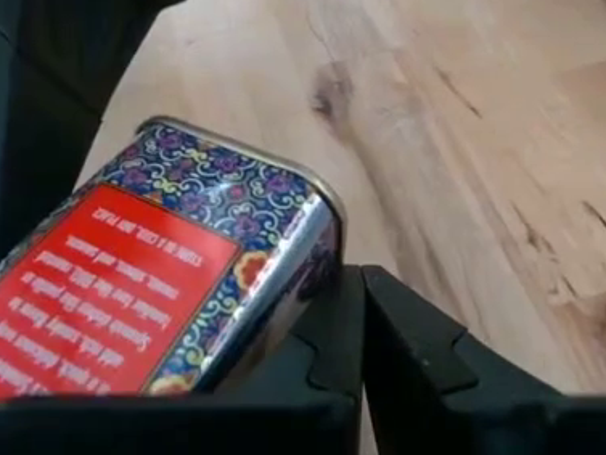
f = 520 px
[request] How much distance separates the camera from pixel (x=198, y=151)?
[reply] About 90 mm from the camera.
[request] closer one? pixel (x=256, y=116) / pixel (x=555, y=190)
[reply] Going with pixel (x=555, y=190).
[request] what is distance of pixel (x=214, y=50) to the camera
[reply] Its depth is about 211 mm.
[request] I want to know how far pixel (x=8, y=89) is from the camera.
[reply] Roughly 82 mm.
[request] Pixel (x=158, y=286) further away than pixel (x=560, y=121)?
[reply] no
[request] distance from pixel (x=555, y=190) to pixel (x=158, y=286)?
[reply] They're about 135 mm apart.
